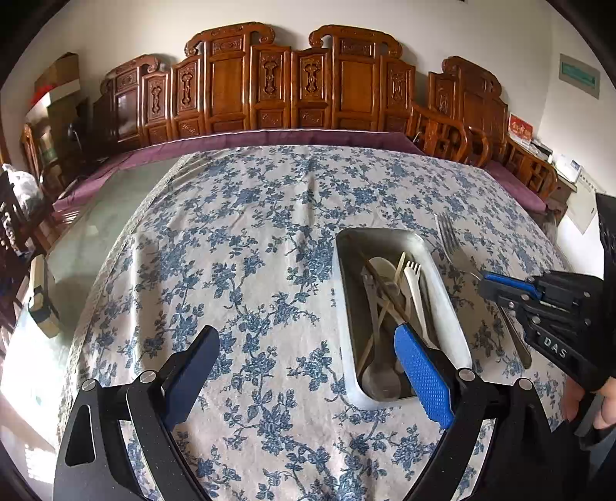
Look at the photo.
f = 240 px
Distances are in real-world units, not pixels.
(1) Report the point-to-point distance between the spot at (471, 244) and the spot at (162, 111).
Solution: The direct distance between the spot at (471, 244) and the spot at (162, 111) works out to 158.1 centimeters.
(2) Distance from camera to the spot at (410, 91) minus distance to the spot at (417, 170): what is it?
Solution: Measured from the camera, the spot at (410, 91) sits behind the spot at (417, 170) by 43.3 centimeters.
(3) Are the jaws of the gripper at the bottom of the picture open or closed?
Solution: The gripper is open, with a wide gap between its two jaws.
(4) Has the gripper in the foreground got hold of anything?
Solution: No, nothing is between its jaws.
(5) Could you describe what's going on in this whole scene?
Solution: A table covered with a blue and white floral cloth holds a rectangular tray of spoons and other utensils, with a fork near it. A black gripper reaches in from the bottom, and a hand holds another black device marked DAS on the right. Behind the table is carved wooden seating with dark purplish cushions against a pale wall.
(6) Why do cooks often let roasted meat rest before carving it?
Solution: Resting helps the meat hold on to more of its juices when it is cut.
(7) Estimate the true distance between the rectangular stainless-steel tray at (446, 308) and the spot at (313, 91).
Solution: As the crow flies, the rectangular stainless-steel tray at (446, 308) to the spot at (313, 91) is 125.4 centimeters.
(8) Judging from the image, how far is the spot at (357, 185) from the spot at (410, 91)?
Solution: The direct distance between the spot at (357, 185) and the spot at (410, 91) works out to 107.6 centimeters.
